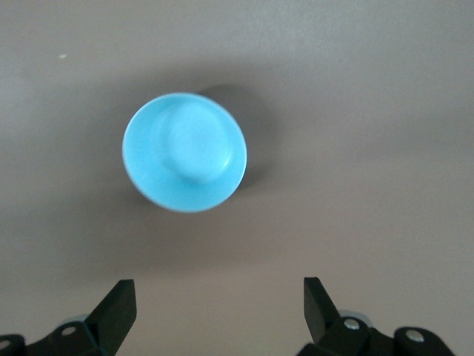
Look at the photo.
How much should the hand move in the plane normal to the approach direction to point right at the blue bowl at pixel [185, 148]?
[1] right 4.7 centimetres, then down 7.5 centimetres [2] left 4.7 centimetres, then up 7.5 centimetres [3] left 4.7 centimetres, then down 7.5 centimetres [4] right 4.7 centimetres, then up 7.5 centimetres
2
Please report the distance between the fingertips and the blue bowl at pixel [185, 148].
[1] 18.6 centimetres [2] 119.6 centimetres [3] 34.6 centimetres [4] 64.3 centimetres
1
